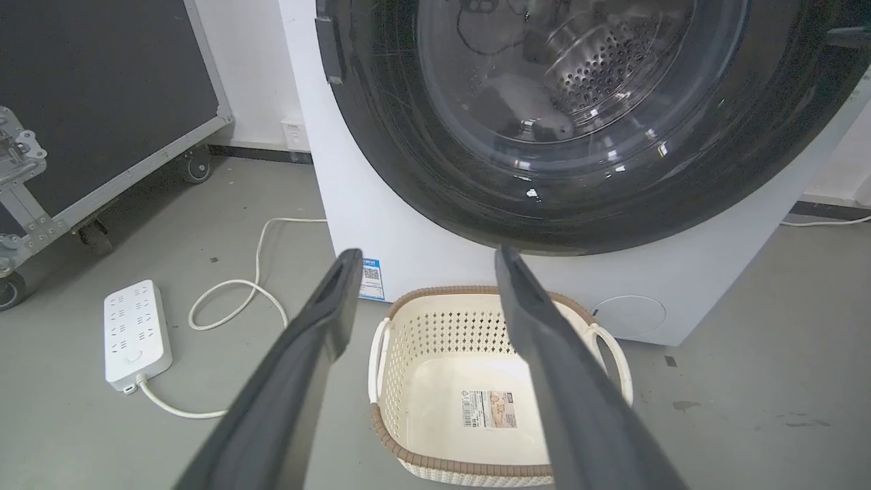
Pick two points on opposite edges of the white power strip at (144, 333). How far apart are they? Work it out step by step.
True size ≈ 11.6 cm
Edge pixels: (104, 341), (167, 330)
Size in pixels = √((167 - 104)² + (341 - 330)²) = 64 px
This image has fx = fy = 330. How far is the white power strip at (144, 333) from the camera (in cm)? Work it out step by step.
Depth = focal length × true size / size in pixels = 330 × 11.6 / 64 = 59.8 cm
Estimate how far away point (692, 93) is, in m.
0.34
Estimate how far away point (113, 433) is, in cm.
49.6
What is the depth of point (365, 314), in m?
0.66
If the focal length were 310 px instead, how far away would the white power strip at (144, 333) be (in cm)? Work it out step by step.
Depth = focal length × true size / size in pixels = 310 × 11.6 / 64 = 56.2 cm
